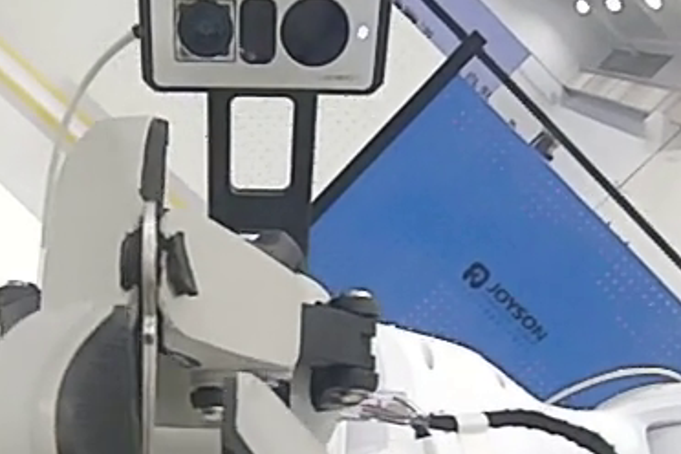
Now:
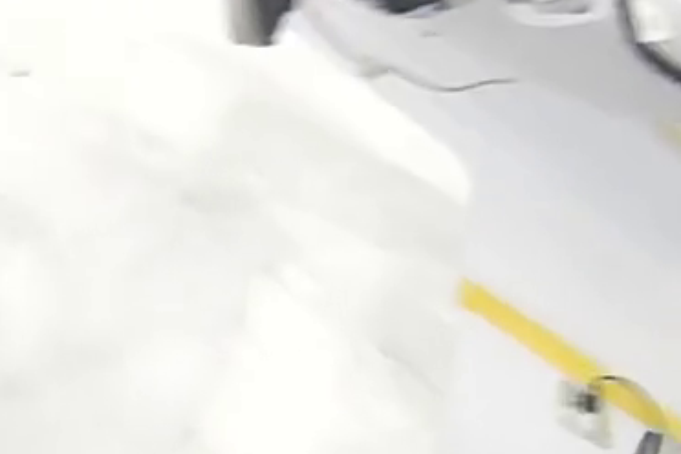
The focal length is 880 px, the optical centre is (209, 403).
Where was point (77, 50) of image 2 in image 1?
out of view
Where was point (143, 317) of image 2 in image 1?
out of view
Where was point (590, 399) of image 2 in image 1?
out of view
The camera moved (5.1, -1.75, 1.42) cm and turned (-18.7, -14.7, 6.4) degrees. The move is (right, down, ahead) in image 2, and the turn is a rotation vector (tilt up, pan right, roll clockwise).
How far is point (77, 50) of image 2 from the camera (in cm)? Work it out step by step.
In image 1: out of view, so can't triangulate
Depth ≈ 48.5 cm
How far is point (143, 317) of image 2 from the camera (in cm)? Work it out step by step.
In image 1: out of view, so can't triangulate
Depth ≈ 39.6 cm
